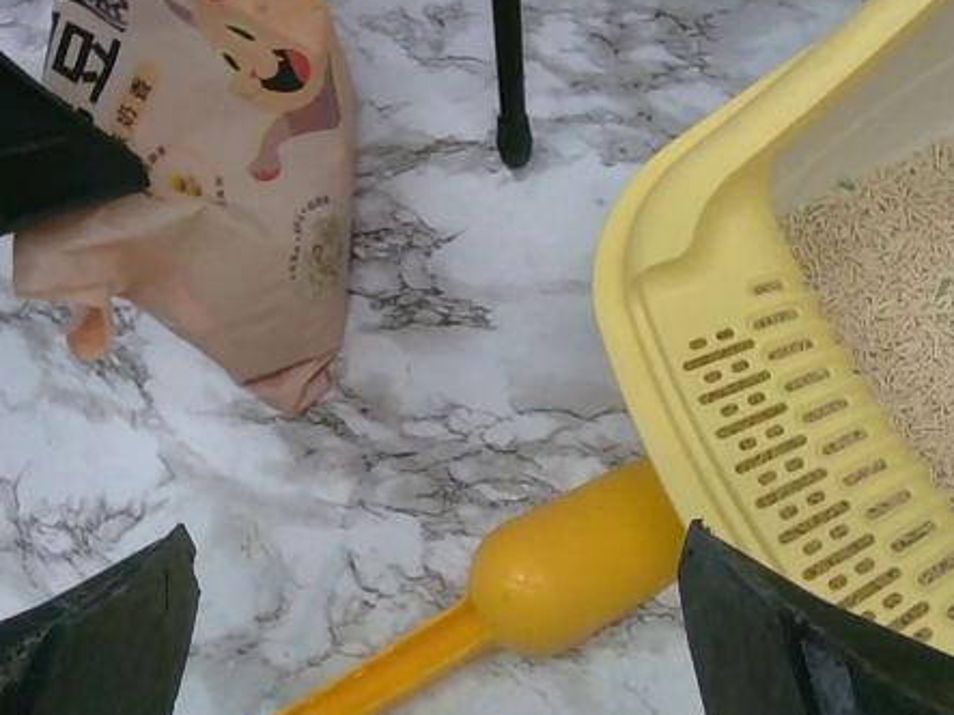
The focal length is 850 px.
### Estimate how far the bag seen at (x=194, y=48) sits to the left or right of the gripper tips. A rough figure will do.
106 mm to the left

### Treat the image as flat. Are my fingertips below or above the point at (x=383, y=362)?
below

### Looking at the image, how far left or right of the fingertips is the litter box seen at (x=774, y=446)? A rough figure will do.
106 mm to the right

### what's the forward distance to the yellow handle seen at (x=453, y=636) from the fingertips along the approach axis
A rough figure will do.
92 mm

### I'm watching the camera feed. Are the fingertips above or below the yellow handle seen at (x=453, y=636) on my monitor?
above

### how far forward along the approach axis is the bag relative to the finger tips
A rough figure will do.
269 mm

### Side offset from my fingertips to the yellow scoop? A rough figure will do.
56 mm to the right

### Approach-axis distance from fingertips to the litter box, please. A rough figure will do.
96 mm

